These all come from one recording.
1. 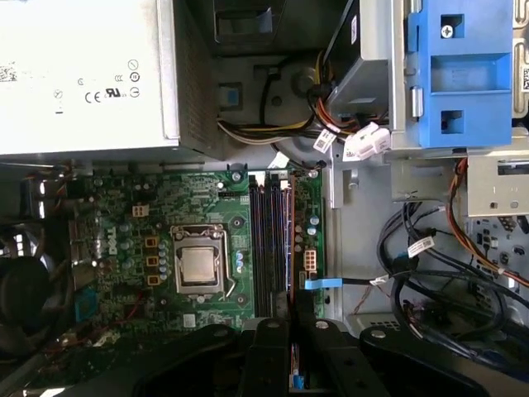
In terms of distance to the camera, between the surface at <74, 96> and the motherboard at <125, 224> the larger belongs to the motherboard at <125, 224>.
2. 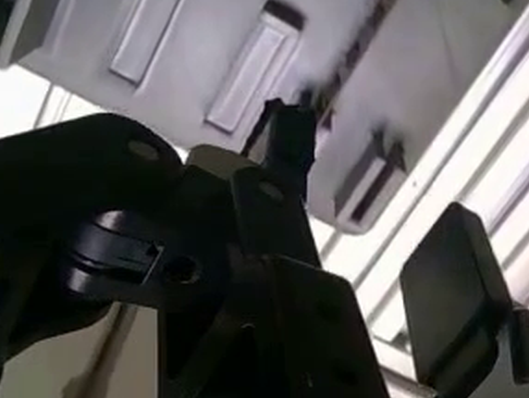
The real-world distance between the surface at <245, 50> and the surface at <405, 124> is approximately 7.4cm.
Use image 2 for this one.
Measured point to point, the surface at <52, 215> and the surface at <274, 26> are 20.8cm apart.
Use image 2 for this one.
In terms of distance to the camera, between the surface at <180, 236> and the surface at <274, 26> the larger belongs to the surface at <274, 26>.
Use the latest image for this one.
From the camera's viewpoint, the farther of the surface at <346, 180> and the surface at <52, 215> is the surface at <346, 180>.
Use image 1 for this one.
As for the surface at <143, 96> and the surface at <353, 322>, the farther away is the surface at <353, 322>.
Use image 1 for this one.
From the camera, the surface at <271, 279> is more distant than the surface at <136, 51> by 14.7cm.
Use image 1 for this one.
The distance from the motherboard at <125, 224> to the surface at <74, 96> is 16.7cm.
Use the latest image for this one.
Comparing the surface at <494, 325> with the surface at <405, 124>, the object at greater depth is the surface at <405, 124>.
